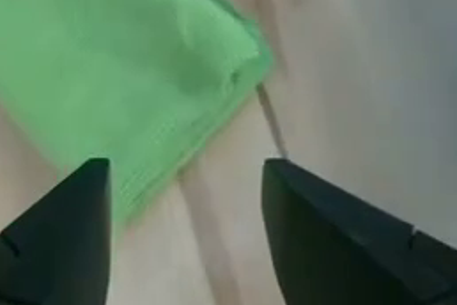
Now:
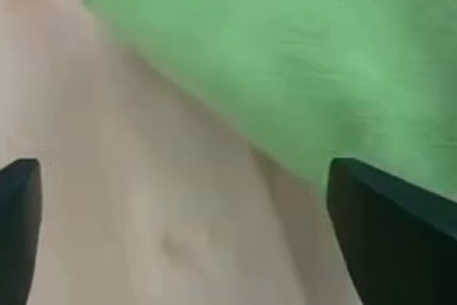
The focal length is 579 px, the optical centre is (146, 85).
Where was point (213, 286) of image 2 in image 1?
[133, 231]
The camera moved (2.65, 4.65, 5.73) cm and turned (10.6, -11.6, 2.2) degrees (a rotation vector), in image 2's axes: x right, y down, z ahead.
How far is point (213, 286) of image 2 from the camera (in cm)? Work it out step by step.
Same point in image 1: (133, 231)
Lens distortion: small
With the camera's turn undone = (133, 231) rotated by (-10.6, 11.6, -2.2) degrees = (263, 354)
Disparity in y = 354 - 286 = 68 px
Pixels from centre = 354 - 85 = 269 px
Depth = (focal length × move down - pixels from centre × move ahead) / disparity = (579 × 4.65 - 269 × 5.73) / 68 = (2692.35 - 1541.37) / 68 = 1150.98 / 68 = 16.9 cm
